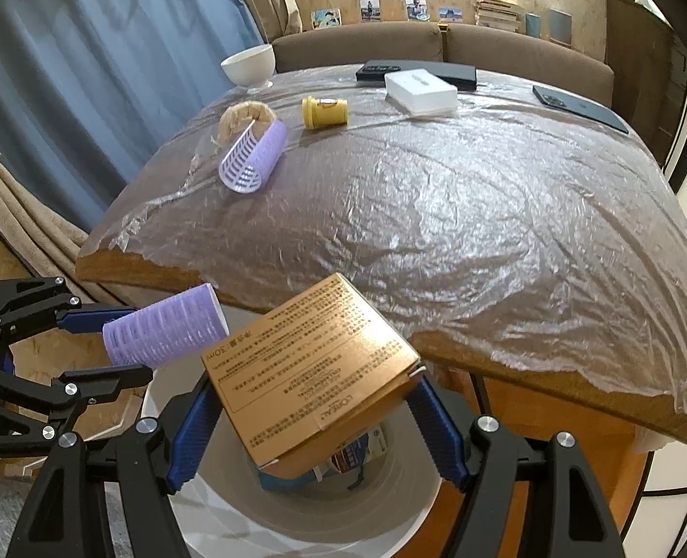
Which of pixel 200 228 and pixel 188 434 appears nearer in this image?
pixel 188 434

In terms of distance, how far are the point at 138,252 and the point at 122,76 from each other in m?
1.003

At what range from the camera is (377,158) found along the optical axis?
9.73 inches

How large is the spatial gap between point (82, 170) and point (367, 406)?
1089 mm

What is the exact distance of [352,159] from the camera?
9.92 inches

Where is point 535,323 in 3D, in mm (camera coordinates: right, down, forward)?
(110, 24, 143)

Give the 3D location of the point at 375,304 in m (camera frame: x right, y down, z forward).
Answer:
(0.018, 0.014, 0.171)

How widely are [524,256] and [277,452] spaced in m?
0.178

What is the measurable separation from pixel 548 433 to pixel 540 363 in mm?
949

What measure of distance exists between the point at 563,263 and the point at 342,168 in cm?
19.1

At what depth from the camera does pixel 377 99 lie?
0.318 meters

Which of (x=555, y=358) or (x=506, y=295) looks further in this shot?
(x=506, y=295)

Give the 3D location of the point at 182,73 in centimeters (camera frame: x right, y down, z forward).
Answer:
(-65.8, -89.7, 91.1)

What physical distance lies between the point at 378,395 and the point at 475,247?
0.431 ft

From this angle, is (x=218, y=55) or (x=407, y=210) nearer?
(x=407, y=210)

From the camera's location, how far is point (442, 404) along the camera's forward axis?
0.272 ft

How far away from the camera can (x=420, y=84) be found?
0.906 ft

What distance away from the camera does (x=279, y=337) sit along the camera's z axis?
9.5 centimetres

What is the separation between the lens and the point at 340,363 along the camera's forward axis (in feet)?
0.289

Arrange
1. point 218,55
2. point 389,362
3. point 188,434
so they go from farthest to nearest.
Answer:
point 218,55, point 389,362, point 188,434

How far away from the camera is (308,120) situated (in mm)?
276

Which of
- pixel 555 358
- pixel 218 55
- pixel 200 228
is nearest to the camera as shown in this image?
pixel 555 358

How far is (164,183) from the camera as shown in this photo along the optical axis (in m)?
0.307
